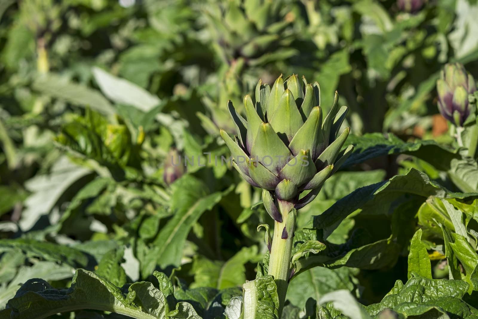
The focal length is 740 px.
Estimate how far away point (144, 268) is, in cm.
74.7
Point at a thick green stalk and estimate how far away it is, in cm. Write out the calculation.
Location: (282, 250)
Edges: (279, 316), (286, 201)
Size in the image = √((286 - 279)² + (316 - 201)²) = 115 px
Physical size ≈ 9.1 cm
Depth = focal length × physical size / size in the image = 740 × 9.1 / 115 = 58.6 cm
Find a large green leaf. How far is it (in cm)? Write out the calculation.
Location: (376, 199)
Edges: (306, 226), (433, 181)
Size in the image = √((433 - 306)² + (226 - 181)²) = 135 px
Physical size ≈ 11.8 cm
Depth = focal length × physical size / size in the image = 740 × 11.8 / 135 = 64.7 cm
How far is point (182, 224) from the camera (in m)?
0.77
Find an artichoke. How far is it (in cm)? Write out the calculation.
Location: (288, 142)
Edges: (280, 221), (293, 74)
Size in the image = √((293 - 280)² + (221 - 74)²) = 148 px
Physical size ≈ 11.1 cm
Depth = focal length × physical size / size in the image = 740 × 11.1 / 148 = 55.5 cm
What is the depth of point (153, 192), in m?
0.87
